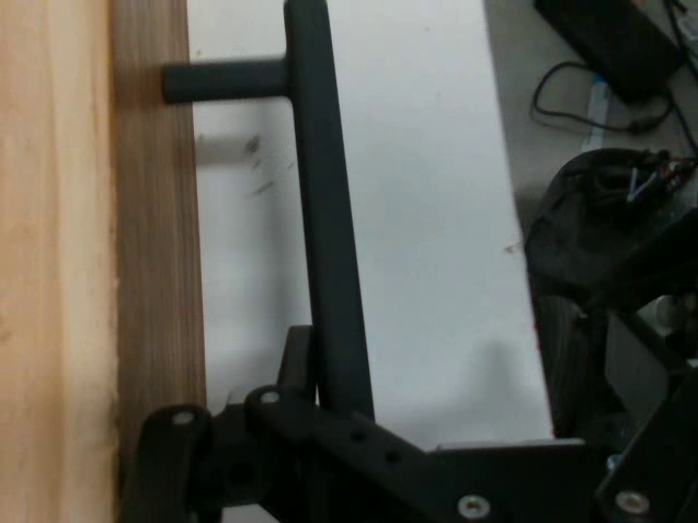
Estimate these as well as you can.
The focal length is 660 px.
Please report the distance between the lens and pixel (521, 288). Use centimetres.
26.6
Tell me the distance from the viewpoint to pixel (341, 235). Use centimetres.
18.2
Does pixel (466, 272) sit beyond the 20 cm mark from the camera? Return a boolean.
true
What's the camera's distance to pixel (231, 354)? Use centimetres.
25.3
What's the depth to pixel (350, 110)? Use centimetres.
28.8
